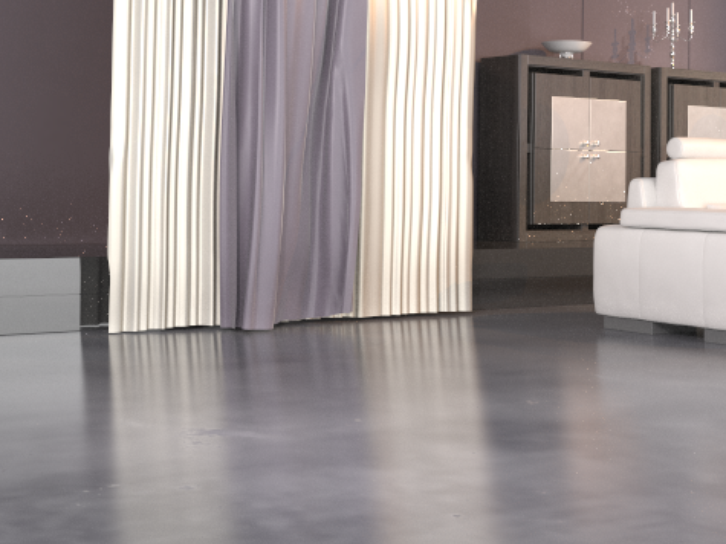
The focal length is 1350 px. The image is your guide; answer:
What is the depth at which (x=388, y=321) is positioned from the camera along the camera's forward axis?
617cm

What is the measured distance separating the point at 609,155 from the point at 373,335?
302 centimetres

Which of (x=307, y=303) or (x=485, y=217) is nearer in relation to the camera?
(x=307, y=303)

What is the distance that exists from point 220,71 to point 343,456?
2.90 meters

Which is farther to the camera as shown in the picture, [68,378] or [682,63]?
[682,63]

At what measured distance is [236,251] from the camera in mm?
5604

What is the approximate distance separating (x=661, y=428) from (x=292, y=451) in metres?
1.01

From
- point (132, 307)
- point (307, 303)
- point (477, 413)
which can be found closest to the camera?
point (477, 413)

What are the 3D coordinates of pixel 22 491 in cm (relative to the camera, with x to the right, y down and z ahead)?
(-68, 43, 277)

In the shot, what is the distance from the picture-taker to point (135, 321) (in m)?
5.55

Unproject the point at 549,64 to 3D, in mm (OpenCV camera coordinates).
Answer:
(1088, -1203, 7802)

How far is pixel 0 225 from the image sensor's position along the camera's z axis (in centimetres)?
640

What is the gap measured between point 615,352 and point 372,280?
1411mm

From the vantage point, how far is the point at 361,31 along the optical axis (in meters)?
5.93

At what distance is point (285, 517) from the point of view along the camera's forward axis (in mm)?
2600

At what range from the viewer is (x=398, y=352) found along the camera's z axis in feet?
16.7

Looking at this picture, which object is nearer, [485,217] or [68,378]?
[68,378]

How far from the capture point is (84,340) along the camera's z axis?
17.4ft

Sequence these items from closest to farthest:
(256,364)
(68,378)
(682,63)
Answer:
(68,378), (256,364), (682,63)

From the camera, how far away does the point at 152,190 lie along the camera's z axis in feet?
18.3

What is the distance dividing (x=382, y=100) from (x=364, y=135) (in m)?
0.20

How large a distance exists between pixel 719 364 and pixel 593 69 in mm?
3486

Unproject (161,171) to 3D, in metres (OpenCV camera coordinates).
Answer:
(-0.83, -0.41, 5.58)
